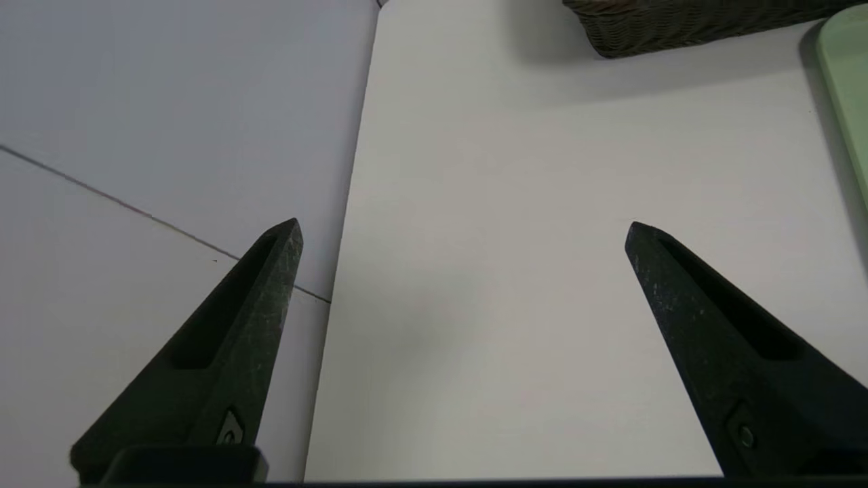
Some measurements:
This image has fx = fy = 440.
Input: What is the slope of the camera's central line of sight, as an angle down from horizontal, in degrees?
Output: Approx. 61°.
